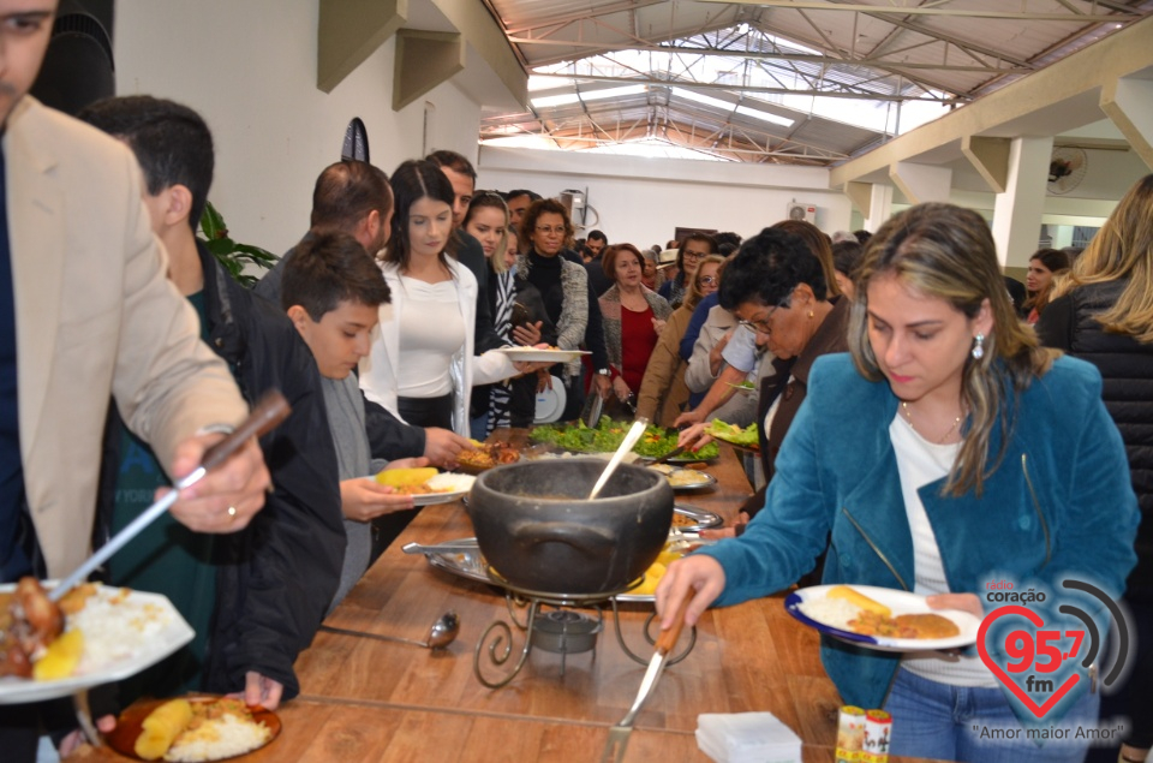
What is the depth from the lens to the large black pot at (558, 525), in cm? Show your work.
Edges: (468, 513), (673, 513)
True size across the line of sight ≈ 27.1 cm
Apparent size = 673 - 468 = 205 px
Focal length ≈ 1070 px
Depth = focal length × true size / apparent size = 1070 × 27.1 / 205 = 141.4 cm
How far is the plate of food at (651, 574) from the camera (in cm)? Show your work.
Edges: (687, 541), (628, 602)
True size across the line of sight ≈ 15.3 cm
Apparent size = √((687 - 628)² + (602 - 541)²) = 85 px
Depth = focal length × true size / apparent size = 1070 × 15.3 / 85 = 192.6 cm
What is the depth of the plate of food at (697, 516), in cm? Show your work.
Edges: (672, 517), (723, 521)
True size across the line of sight ≈ 12.3 cm
Apparent size = √((723 - 672)² + (521 - 517)²) = 51 px
Depth = focal length × true size / apparent size = 1070 × 12.3 / 51 = 258.1 cm
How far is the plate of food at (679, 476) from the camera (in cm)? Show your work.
Edges: (651, 469), (716, 480)
True size across the line of sight ≈ 18.6 cm
Apparent size = √((716 - 651)² + (480 - 469)²) = 66 px
Depth = focal length × true size / apparent size = 1070 × 18.6 / 66 = 301.5 cm
